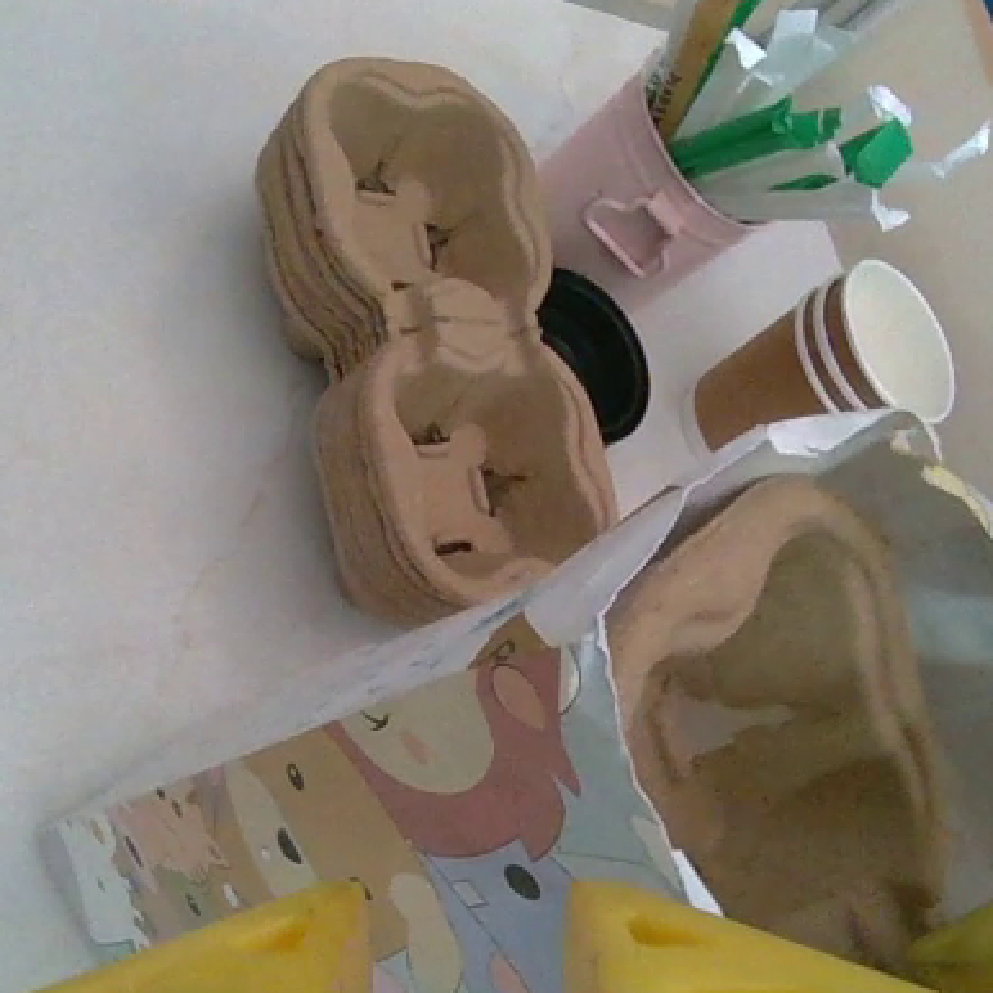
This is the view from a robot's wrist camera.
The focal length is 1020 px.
Which direction, left or right, would the pulp cup carrier located at [783, 688] travel in this view if relocated to the gripper's other side?
Answer: left
If the camera's near clipping plane were pushed steadily outward, which of the black lid located at [598, 353] or the pulp cup carrier located at [783, 688] would get clipped first?
Answer: the pulp cup carrier
If only the black lid located at [598, 353] can be moved, which way, left or right, should it go in the camera image to line up with the gripper?
Answer: left
